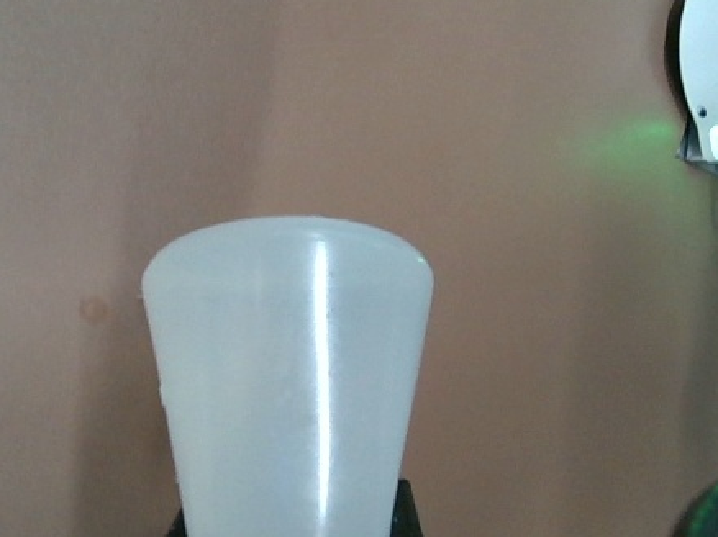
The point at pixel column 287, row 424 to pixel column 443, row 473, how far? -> 286 millimeters
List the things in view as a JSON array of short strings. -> ["translucent white tapered object", "brown surface", "partly visible white object", "green glow", "dark object at the bottom right corner", "black parts behind the tapered object"]
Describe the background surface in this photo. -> The background is a plain, brownish surface with soft shadows.
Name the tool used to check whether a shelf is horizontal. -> A spirit level
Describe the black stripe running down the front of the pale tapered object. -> The stripe down the pale tapered object is a bright white reflection, not black.
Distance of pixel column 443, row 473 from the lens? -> 388 millimeters
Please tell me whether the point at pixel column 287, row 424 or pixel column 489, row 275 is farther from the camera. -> pixel column 489, row 275
